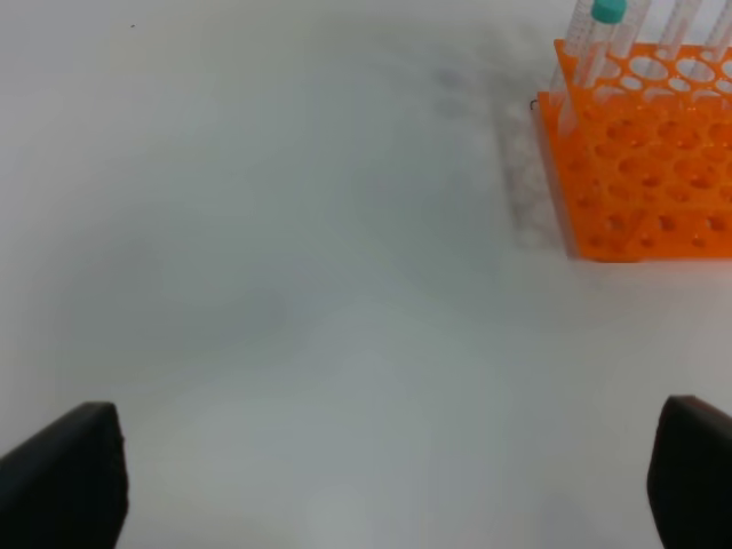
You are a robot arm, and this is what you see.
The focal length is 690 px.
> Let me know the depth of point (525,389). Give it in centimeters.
41.9 centimeters.
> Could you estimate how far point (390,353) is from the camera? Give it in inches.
16.8 inches.
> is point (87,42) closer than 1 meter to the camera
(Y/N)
Y.
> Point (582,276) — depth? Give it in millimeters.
479 millimeters.
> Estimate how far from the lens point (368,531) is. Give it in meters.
0.358 meters.
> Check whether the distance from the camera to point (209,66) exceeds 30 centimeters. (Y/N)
Y.
